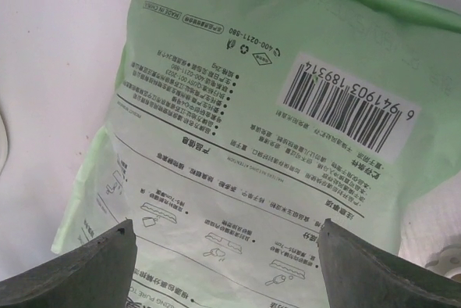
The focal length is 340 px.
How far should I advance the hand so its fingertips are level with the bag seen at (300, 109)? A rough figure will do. 3 inches more.
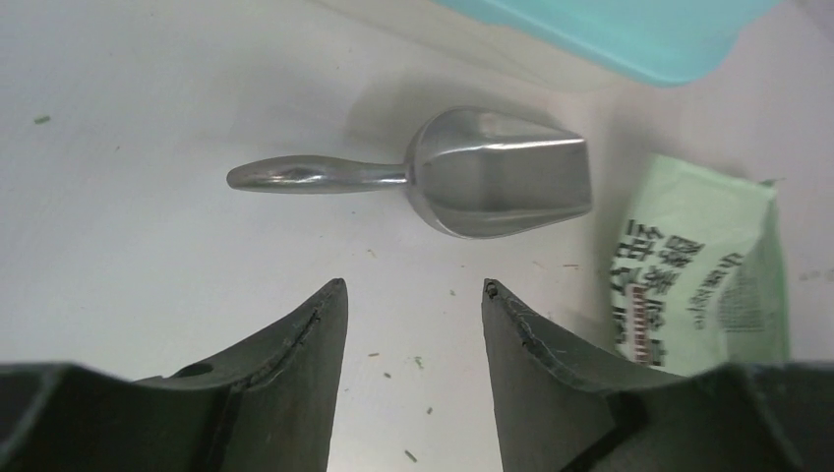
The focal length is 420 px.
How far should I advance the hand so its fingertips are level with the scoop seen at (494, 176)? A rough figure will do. 5 inches more.
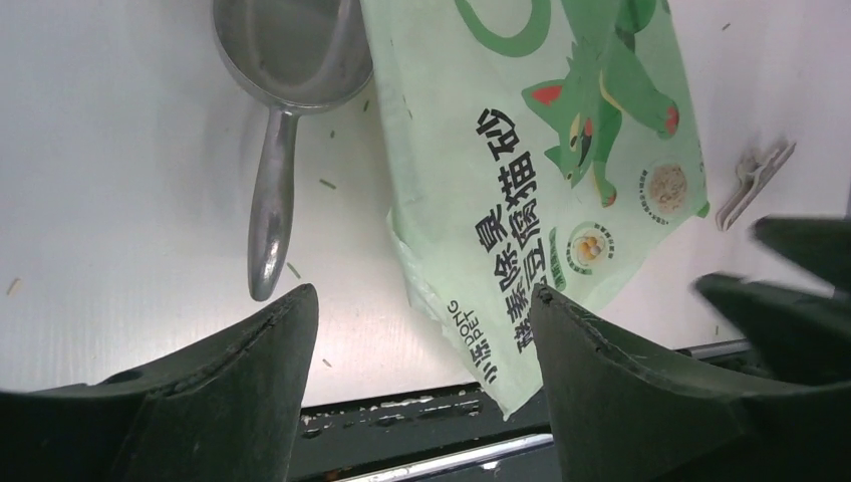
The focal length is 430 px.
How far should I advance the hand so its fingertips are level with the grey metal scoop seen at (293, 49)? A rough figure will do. 6 inches more.
